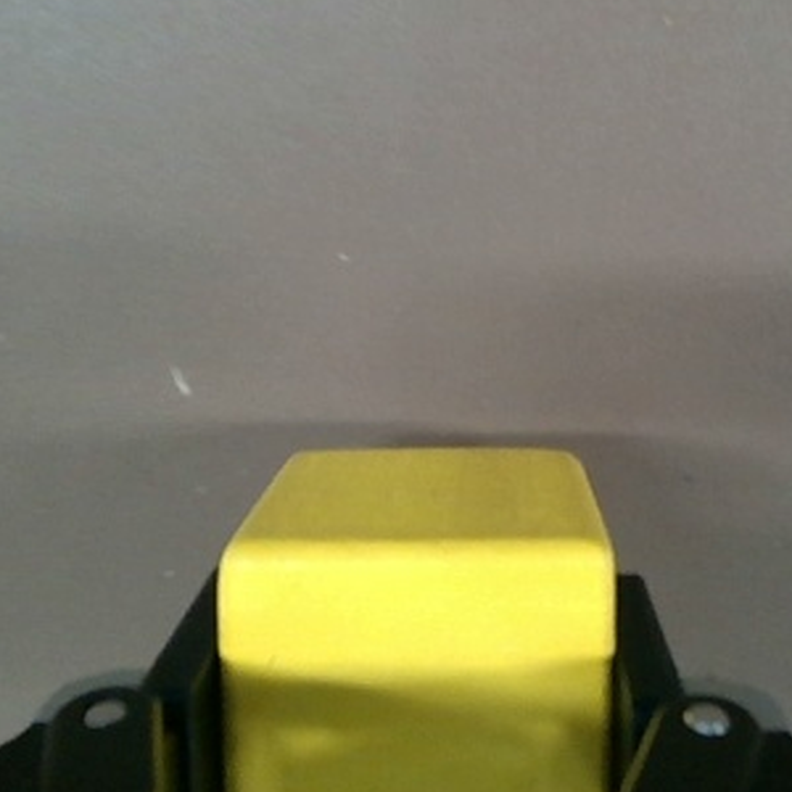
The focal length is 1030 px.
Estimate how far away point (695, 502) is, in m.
0.21
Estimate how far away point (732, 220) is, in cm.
20.2
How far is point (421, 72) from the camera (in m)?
0.20
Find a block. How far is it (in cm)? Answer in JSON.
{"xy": [418, 597], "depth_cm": 13.0}
